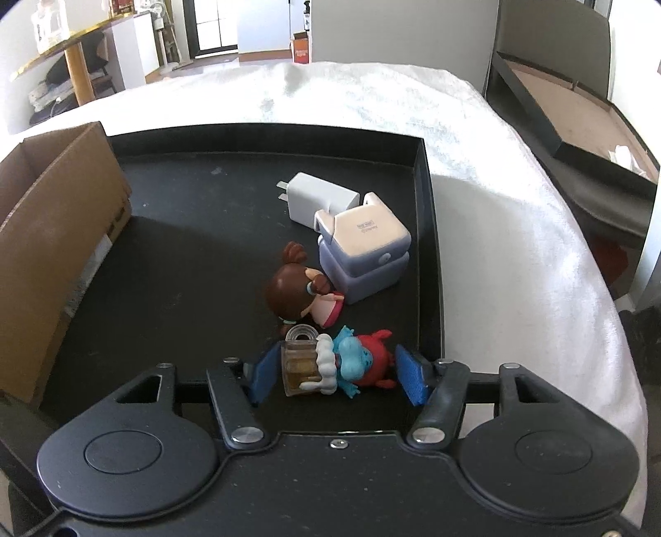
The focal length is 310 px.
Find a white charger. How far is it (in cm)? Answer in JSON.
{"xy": [320, 198], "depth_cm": 19.7}
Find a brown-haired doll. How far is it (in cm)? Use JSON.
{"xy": [298, 289], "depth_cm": 16.2}
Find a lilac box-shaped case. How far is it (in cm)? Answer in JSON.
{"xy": [366, 252], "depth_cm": 16.0}
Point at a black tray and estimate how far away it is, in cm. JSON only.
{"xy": [186, 231], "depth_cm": 22.2}
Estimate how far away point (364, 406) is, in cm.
15.0
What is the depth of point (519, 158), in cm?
30.6
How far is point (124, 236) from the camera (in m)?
0.22
